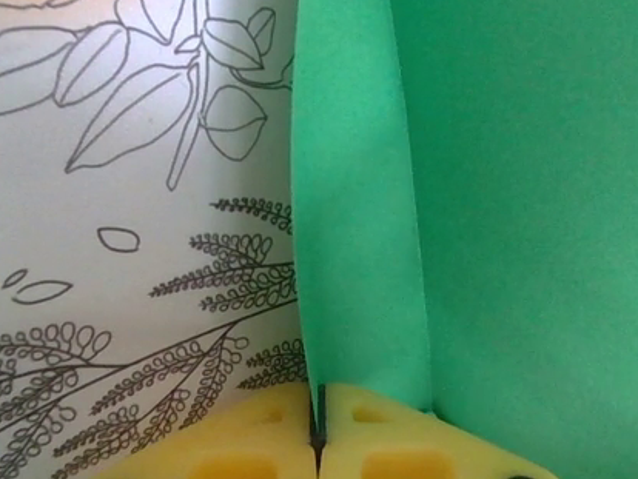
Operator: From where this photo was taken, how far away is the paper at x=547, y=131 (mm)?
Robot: 74
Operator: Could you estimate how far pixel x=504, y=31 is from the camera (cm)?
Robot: 7.2
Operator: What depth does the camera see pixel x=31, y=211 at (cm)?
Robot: 6.5
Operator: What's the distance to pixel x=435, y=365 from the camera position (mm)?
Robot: 103
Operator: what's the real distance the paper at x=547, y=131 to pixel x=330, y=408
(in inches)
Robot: 1.8
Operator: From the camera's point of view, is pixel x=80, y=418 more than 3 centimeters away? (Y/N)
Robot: Y.
